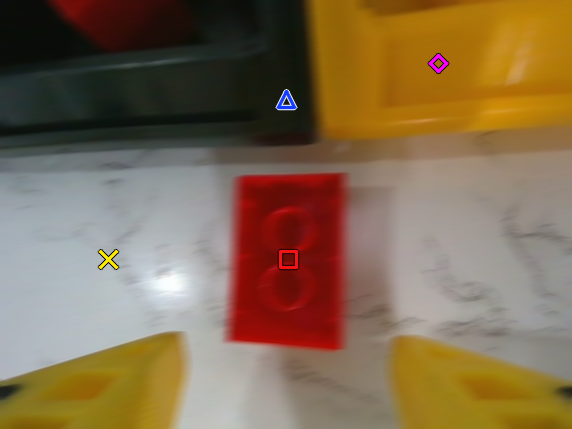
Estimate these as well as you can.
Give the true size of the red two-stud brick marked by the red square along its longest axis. Approx. 4.7 centimetres.
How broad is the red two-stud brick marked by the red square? Approx. 3.1 centimetres.
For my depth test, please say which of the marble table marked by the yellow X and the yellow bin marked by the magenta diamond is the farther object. The marble table.
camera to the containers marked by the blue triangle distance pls Approx. 8.8 centimetres.
